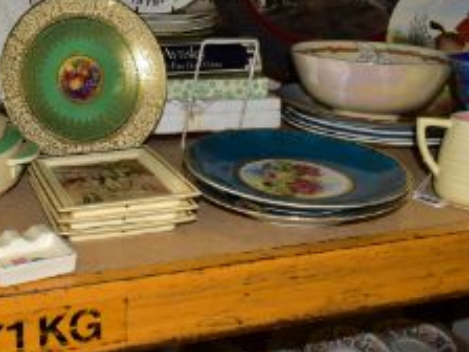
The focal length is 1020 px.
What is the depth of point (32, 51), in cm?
139.1
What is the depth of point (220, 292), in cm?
116.6
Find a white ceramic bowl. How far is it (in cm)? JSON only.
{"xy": [371, 76], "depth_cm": 141.6}
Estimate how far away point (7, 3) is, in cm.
154.4
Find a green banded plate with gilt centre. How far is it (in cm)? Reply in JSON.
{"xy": [82, 74], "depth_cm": 139.7}
